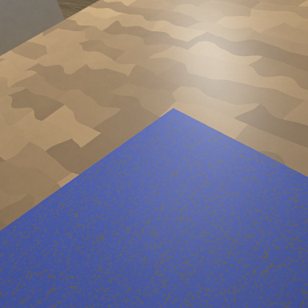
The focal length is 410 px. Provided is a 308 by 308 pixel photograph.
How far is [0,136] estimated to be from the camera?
0.340 metres

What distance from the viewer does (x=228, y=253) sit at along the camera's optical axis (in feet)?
0.680

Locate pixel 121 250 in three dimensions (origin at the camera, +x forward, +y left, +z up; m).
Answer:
(0.226, 0.017, -0.052)

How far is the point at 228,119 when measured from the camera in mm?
285

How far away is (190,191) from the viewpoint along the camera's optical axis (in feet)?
0.801

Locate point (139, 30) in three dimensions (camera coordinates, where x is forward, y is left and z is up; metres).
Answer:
(0.424, 0.014, 0.126)

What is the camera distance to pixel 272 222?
0.213m

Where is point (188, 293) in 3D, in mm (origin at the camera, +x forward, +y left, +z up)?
(197, -16, -66)

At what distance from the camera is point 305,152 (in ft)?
0.800

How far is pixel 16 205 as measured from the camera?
275mm

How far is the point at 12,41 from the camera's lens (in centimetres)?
131.4

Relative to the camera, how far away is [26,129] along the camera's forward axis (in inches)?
13.33
